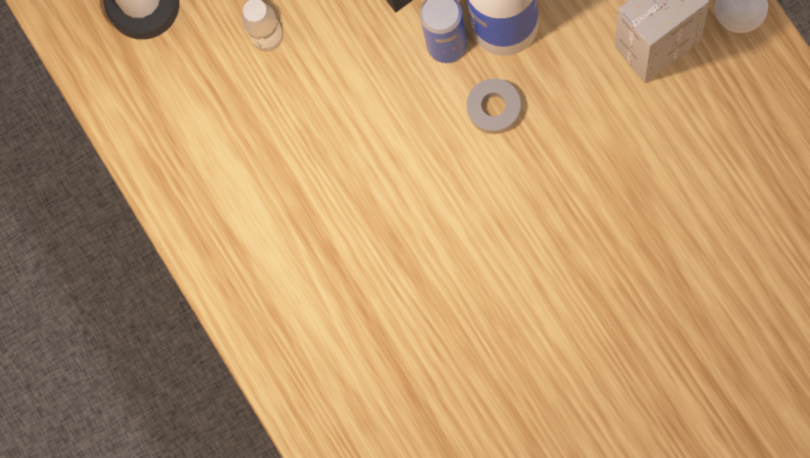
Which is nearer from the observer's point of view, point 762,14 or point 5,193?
point 762,14

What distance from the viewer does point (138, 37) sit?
8.317 feet

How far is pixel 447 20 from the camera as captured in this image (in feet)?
7.80

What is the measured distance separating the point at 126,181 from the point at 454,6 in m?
0.49

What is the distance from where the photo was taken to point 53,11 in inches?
101.01

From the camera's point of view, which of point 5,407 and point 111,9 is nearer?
point 111,9

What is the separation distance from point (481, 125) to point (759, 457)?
546mm

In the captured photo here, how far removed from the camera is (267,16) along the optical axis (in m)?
2.44

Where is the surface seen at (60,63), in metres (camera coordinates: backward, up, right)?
(-2.549, 0.221, -0.459)

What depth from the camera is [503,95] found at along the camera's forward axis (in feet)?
8.10

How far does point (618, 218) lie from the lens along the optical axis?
2443mm

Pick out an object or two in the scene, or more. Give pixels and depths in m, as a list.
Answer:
- can [443, 30]: 2.376 m

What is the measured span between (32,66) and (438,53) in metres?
1.05

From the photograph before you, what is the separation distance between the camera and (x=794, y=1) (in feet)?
10.45

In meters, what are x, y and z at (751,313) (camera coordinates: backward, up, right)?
(-2.404, -0.106, 0.435)

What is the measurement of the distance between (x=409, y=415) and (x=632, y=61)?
53.6cm

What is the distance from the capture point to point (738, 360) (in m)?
2.39

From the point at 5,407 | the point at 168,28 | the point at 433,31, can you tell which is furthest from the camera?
the point at 5,407
